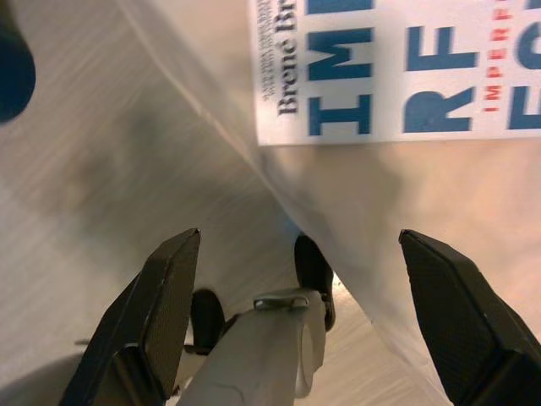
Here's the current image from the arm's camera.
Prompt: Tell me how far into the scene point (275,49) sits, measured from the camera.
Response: 173mm

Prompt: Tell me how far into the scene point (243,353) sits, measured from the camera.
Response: 241mm

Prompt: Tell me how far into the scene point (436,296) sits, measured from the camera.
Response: 89mm

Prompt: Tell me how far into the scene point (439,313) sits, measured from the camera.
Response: 87mm

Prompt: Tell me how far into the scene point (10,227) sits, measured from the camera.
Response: 832mm

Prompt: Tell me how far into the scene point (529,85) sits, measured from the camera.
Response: 159mm

